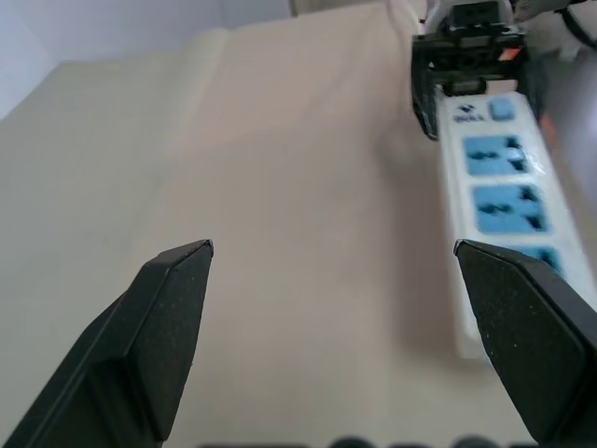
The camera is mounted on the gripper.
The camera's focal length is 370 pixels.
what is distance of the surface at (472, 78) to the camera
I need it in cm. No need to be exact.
27 cm
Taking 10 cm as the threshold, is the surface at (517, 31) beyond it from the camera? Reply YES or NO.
YES
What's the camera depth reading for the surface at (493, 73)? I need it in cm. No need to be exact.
27 cm
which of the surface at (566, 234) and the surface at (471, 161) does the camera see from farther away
the surface at (471, 161)
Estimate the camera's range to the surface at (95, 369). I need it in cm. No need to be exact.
6 cm
